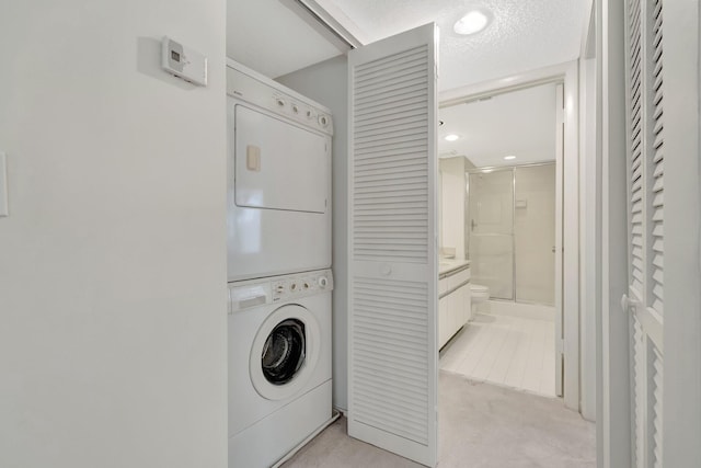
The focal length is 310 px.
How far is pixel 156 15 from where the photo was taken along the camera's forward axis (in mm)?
846

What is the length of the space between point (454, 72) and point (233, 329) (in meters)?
2.10

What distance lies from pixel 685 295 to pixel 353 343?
147 cm

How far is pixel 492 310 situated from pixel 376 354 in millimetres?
3362

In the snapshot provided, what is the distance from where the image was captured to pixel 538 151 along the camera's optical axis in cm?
395

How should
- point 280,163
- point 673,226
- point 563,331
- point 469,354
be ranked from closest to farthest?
point 673,226, point 280,163, point 563,331, point 469,354

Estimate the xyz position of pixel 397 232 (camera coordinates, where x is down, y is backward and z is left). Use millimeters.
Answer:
(-6, -1592, -242)

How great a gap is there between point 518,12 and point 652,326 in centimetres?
159

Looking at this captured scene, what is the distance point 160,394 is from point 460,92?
8.21ft

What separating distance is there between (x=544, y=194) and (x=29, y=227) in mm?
5066

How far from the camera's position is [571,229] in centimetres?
197

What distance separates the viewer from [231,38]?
1.74 meters

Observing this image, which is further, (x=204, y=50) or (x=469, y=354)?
(x=469, y=354)

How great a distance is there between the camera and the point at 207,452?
970mm

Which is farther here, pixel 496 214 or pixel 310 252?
pixel 496 214

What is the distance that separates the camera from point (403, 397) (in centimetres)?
157

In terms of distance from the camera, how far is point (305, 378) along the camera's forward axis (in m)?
1.66

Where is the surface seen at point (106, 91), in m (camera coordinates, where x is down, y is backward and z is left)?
(-0.35, -0.75, 0.60)

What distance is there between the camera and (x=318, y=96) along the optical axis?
1.98 m

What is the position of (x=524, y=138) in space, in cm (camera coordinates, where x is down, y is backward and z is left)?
(-106, -342, -194)

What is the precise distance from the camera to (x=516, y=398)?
6.87 feet

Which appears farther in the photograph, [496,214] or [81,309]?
[496,214]

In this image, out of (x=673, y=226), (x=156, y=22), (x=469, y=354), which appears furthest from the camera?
(x=469, y=354)
